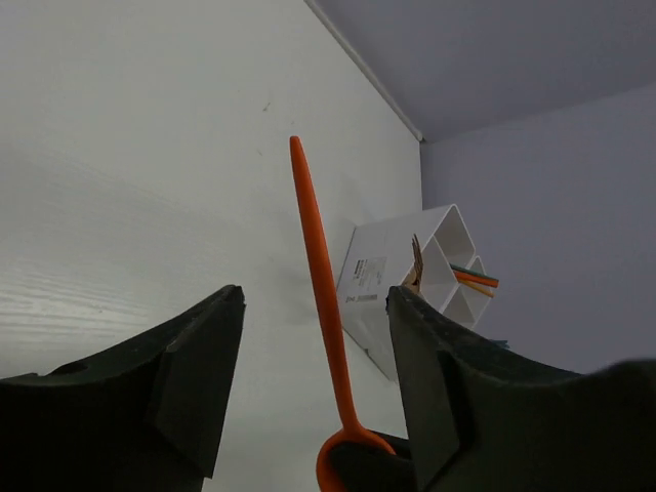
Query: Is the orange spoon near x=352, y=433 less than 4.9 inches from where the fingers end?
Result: Yes.
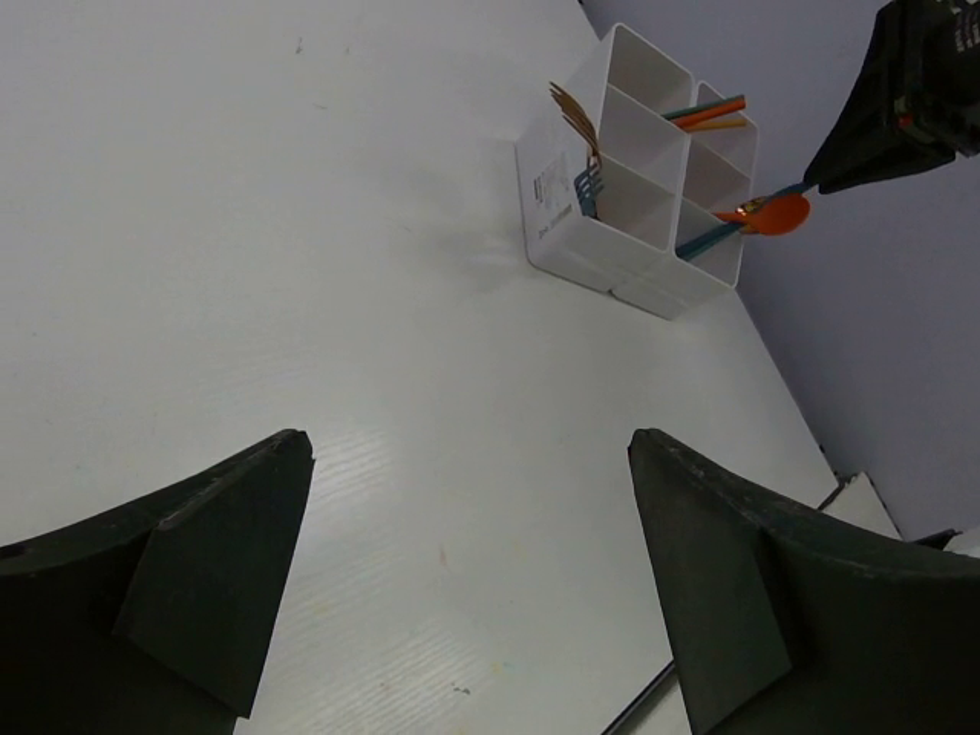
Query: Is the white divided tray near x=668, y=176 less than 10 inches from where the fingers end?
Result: No.
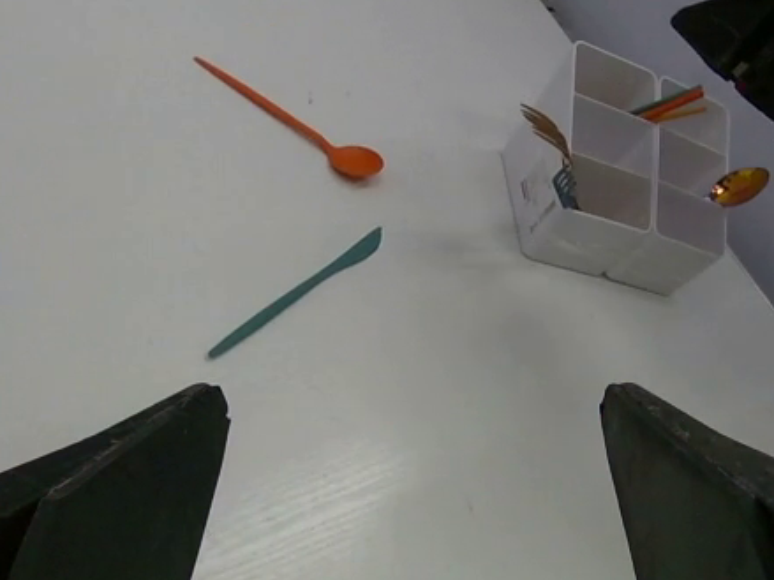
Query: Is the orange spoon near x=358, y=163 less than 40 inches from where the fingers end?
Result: Yes.
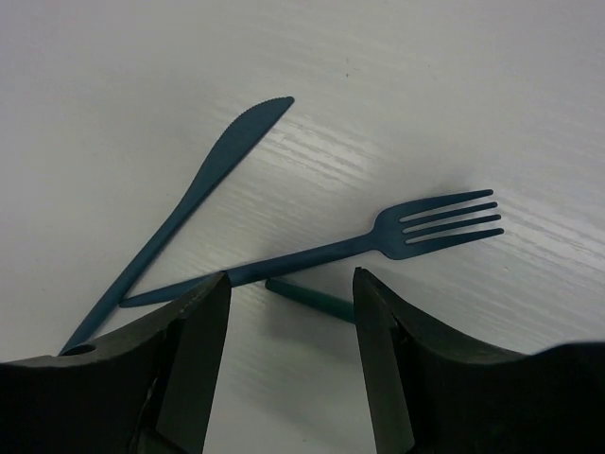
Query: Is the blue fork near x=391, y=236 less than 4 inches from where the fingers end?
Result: Yes.
